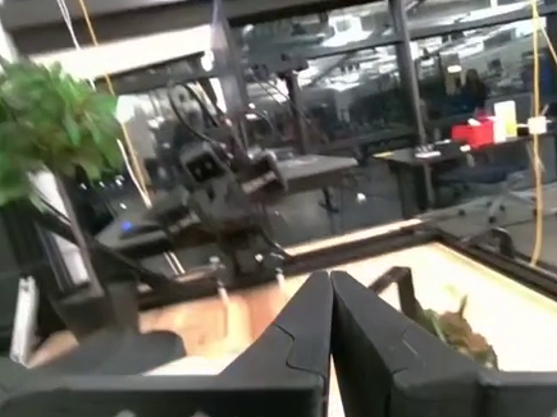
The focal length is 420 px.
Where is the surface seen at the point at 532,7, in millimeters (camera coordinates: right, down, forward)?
(2494, -1983, 3982)

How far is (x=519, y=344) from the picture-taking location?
1.412ft

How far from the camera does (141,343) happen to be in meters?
0.448

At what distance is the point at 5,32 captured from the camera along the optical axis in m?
3.337

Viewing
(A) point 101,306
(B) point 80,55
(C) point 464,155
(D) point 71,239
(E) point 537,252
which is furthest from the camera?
(B) point 80,55

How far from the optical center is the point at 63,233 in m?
0.693

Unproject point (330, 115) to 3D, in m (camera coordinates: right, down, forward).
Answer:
(0.537, -0.939, 4.201)

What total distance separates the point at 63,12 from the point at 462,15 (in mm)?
3586

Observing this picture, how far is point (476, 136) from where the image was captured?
2522 mm

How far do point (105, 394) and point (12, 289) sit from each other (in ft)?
2.880

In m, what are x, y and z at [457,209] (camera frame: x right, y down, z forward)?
(1.875, 0.006, 4.254)

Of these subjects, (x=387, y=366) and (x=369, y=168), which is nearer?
(x=387, y=366)

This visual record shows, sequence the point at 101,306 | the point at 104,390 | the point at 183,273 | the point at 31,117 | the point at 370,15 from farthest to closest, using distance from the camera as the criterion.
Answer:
the point at 370,15
the point at 183,273
the point at 101,306
the point at 31,117
the point at 104,390

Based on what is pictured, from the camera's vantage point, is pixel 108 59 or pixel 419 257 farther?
pixel 108 59

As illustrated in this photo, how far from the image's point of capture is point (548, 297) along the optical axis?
508mm

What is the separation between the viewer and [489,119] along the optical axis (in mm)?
2593

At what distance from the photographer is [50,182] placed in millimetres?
601

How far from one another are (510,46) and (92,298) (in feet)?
15.180

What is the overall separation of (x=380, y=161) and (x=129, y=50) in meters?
2.385

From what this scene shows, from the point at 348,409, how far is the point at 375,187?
4.047 metres

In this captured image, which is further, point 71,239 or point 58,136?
point 71,239

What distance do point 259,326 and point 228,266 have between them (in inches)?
8.55

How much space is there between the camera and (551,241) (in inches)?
118.94
